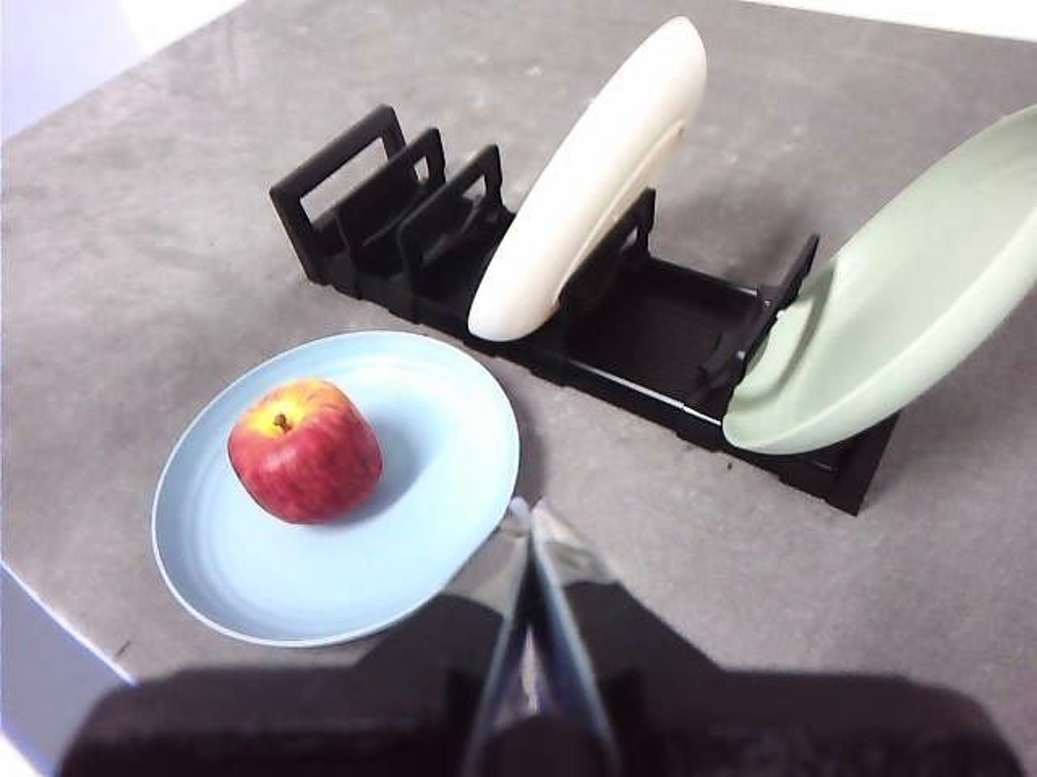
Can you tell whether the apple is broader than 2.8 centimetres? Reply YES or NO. YES
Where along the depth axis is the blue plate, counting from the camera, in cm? 38
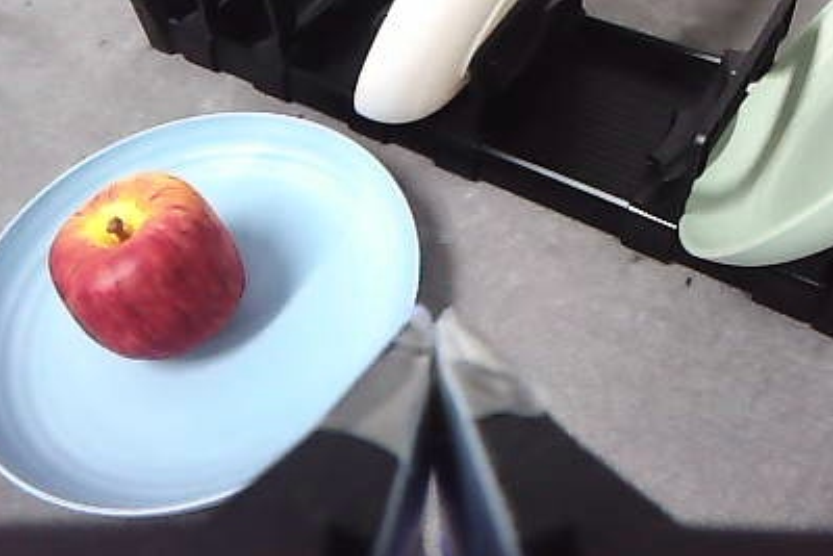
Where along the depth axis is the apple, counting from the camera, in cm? 35
